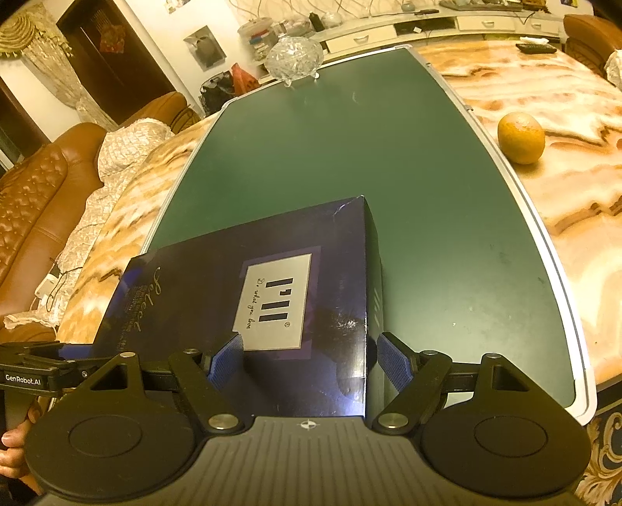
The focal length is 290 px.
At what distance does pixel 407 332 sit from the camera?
0.707 feet

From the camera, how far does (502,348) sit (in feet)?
0.578

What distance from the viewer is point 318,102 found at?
0.509 meters

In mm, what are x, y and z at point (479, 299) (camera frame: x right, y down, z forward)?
(138, 26, 203)

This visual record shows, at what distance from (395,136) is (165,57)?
239.5 centimetres

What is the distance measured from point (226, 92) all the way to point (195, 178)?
177.6cm

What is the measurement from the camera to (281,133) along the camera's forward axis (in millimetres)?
484

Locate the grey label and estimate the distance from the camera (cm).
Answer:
[274, 304], 15.6 cm

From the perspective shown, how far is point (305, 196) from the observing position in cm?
35.4

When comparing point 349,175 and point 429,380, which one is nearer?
point 429,380

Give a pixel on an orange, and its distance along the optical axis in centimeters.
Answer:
(521, 137), 22.9 centimeters

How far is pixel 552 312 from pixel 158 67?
2.775m

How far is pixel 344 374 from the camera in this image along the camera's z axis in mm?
118

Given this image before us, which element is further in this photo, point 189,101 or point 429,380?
point 189,101

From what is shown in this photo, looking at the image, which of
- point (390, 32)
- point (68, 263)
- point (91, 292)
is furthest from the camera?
point (390, 32)

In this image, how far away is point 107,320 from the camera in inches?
8.23

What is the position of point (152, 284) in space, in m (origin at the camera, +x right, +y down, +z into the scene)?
(-0.126, 0.014, 0.212)

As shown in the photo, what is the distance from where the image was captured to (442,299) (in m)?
0.217

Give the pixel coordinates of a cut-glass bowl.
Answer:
[294, 60]

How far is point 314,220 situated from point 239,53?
2219 mm
